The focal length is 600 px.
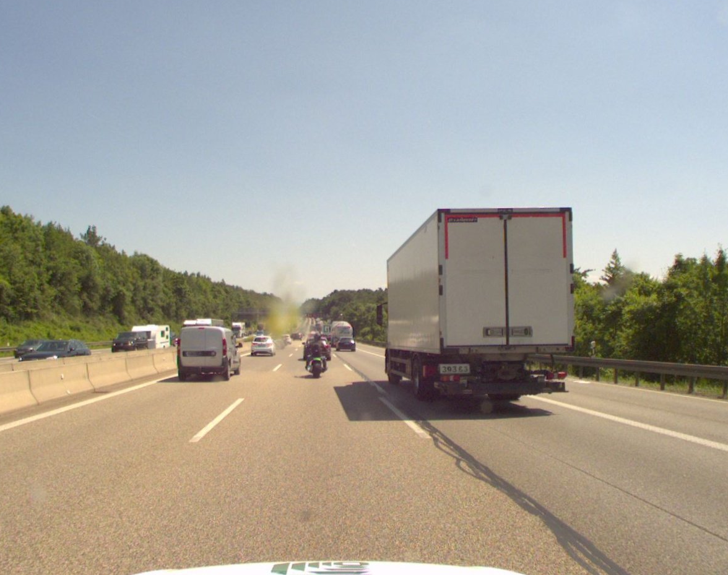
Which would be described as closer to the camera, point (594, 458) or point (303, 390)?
point (594, 458)

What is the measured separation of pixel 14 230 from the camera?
72671mm

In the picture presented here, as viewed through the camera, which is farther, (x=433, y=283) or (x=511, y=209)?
(x=433, y=283)

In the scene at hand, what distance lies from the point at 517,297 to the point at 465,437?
11.2 feet

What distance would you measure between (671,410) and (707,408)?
86cm

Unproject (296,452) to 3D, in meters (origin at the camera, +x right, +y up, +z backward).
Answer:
(-0.90, -2.12, -7.65)

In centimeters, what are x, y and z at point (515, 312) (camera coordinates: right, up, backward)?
(274, -48, -1127)

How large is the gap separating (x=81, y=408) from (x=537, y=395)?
941cm

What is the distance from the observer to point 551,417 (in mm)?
10950

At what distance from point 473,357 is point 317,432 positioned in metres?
4.53

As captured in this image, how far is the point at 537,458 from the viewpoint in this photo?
729cm

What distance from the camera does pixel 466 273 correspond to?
37.1 ft

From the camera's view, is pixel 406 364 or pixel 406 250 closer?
pixel 406 250

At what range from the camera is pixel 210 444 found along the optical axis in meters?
8.11

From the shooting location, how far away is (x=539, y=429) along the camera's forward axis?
951cm

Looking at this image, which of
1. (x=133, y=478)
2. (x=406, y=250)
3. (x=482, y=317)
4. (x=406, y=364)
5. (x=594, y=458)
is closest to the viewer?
(x=133, y=478)

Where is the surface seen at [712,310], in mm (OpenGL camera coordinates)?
(13714, -970, -25165)

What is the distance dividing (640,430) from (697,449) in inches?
63.5

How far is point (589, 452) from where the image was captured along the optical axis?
7.84 m

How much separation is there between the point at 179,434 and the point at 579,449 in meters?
5.77

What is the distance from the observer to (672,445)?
8216 mm

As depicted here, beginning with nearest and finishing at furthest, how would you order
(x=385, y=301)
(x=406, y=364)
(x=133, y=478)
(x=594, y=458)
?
(x=133, y=478)
(x=594, y=458)
(x=406, y=364)
(x=385, y=301)

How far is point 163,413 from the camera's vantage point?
1139 cm
